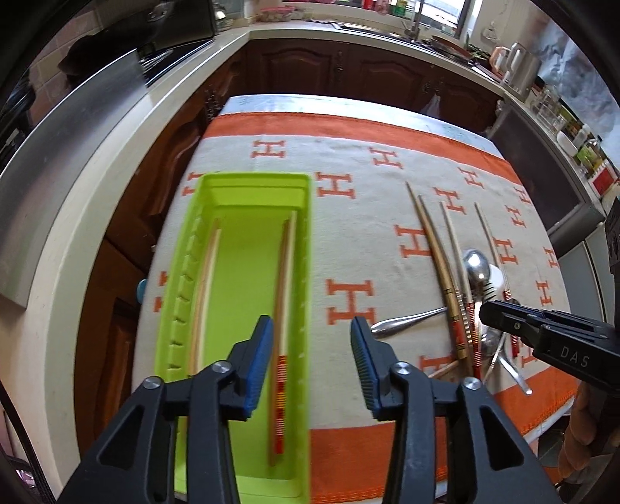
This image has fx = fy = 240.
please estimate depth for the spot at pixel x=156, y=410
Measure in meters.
approximately 0.05 m
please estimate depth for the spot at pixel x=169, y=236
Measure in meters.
approximately 0.24 m
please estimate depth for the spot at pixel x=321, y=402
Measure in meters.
approximately 0.18 m
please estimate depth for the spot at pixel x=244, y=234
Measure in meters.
approximately 0.24 m
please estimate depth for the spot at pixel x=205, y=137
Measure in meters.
approximately 0.32 m
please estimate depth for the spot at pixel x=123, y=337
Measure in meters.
approximately 0.22 m
